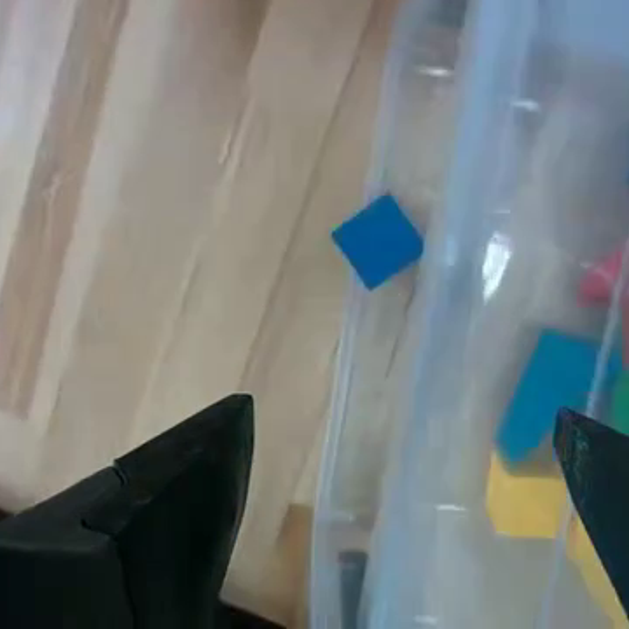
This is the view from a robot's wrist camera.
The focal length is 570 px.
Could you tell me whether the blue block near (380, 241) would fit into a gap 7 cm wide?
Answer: Yes
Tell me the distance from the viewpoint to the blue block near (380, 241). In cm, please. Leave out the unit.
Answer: 27.0
